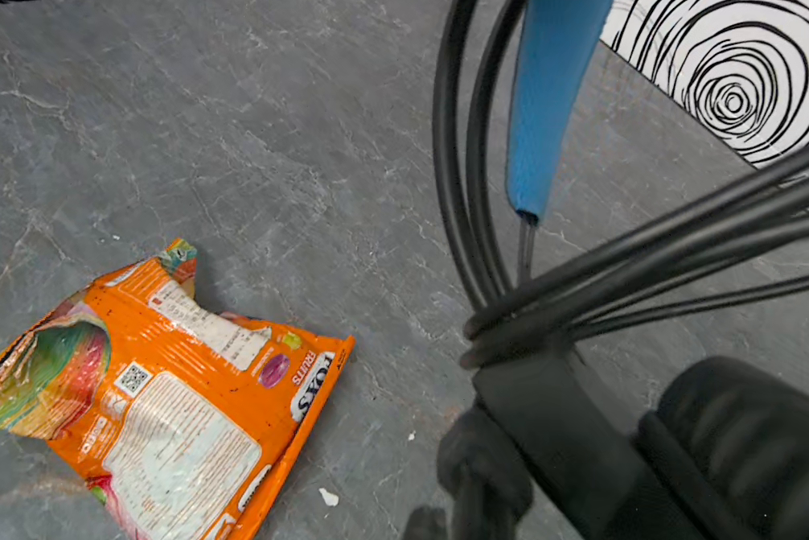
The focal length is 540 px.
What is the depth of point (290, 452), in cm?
27.2
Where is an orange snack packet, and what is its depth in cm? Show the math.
Location: (174, 397)
Opposite edges: (58, 307), (284, 481)
Apparent size = sqrt((284 - 58)**2 + (481 - 307)**2) = 285 px
Actual size ~ 13.8 cm
Distance from the camera = focal length * actual size / apparent size = 540 * 13.8 / 285 = 26.1 cm
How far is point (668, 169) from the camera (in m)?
0.53
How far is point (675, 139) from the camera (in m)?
0.57
